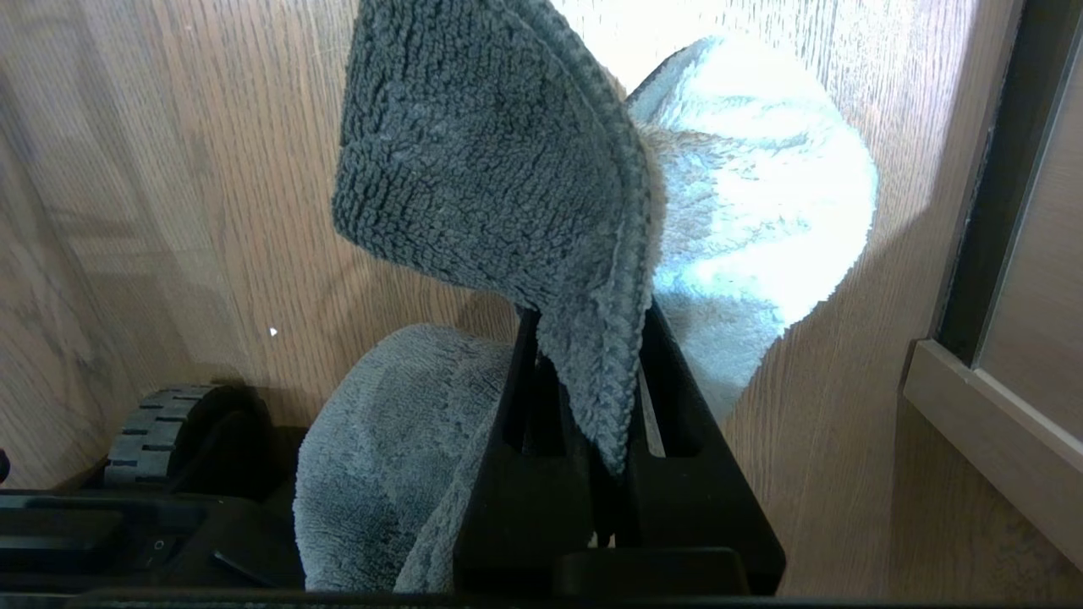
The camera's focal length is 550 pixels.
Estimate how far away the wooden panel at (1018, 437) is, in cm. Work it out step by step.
Real size ≈ 6.6 cm
Endpoints: (982, 474), (1042, 414)
Apparent size = √((1042 - 982)² + (474 - 414)²) = 85 px
Depth = focal length · real size / apparent size = 550 · 6.6 / 85 = 42.7 cm
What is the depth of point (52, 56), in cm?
43.3
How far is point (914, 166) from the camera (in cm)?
43.6
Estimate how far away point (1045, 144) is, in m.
0.384
